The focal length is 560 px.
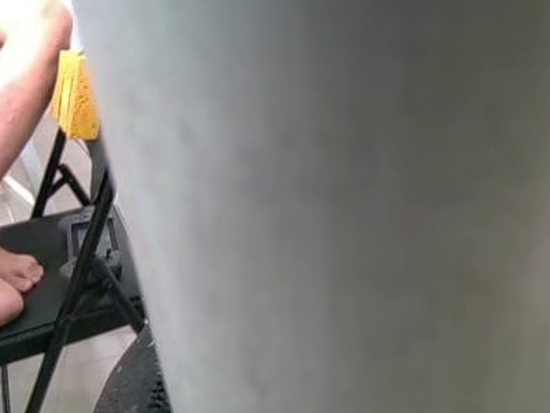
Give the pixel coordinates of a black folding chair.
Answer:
[14,331]

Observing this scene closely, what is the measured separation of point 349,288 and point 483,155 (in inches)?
0.69

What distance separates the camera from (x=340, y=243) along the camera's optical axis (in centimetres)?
5.1

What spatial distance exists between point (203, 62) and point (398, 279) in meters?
0.03

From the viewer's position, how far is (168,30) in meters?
0.05

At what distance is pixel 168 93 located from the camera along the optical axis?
5.1cm

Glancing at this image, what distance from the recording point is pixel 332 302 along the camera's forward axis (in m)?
0.05

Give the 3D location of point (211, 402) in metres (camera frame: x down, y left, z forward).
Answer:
(0.021, 0.007, 0.062)

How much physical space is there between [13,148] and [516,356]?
87.2 centimetres

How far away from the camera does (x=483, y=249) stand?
0.165ft

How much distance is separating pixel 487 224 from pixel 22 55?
894 millimetres

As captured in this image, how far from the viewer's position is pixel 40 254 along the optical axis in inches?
36.03

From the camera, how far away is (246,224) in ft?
0.17

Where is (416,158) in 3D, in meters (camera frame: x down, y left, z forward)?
(-0.004, -0.012, 0.048)

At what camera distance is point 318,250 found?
2.04 inches
